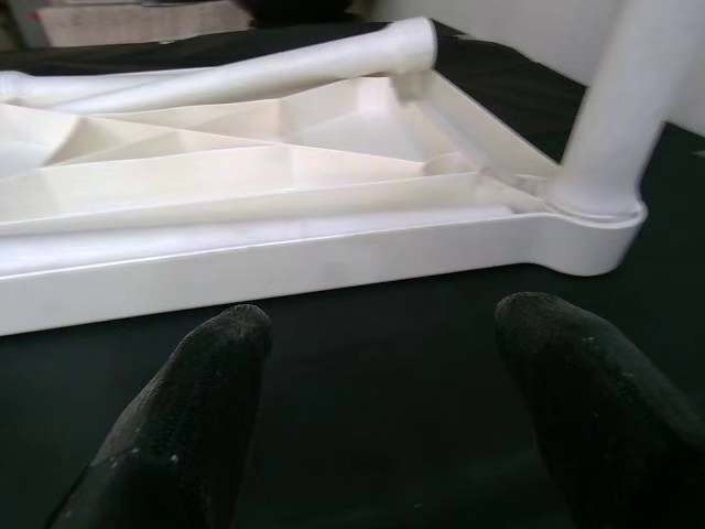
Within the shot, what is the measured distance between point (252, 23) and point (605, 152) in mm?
823

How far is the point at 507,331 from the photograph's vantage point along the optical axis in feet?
0.31

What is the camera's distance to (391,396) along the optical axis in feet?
0.63

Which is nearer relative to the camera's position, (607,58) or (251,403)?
(251,403)

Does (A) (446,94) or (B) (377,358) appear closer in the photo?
(B) (377,358)

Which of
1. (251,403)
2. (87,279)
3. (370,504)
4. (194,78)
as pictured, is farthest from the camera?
(194,78)

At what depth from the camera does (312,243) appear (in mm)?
221

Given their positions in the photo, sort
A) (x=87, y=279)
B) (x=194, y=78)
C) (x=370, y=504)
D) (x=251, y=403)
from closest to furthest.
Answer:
(x=251, y=403), (x=370, y=504), (x=87, y=279), (x=194, y=78)

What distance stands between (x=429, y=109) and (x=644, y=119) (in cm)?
20.7

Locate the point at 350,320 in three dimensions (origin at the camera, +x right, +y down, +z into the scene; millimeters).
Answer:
(-2, 29, 226)

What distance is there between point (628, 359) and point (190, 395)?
6.5 centimetres

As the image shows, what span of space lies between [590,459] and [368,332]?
0.15 metres

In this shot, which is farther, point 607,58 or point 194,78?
point 194,78

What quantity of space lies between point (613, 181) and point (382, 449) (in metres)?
0.18

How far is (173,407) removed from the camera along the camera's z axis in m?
0.06

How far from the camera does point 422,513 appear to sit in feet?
0.52

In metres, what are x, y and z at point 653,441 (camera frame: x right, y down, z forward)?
(0.040, 0.024, 0.059)

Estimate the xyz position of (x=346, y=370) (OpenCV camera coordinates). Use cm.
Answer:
(-0.4, 4.9, 20.2)

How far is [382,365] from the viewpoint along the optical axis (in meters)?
0.20

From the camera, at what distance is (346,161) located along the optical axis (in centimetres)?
26.0

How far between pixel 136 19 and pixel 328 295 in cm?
89.2

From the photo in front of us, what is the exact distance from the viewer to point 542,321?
3.32 inches

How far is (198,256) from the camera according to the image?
21.1cm
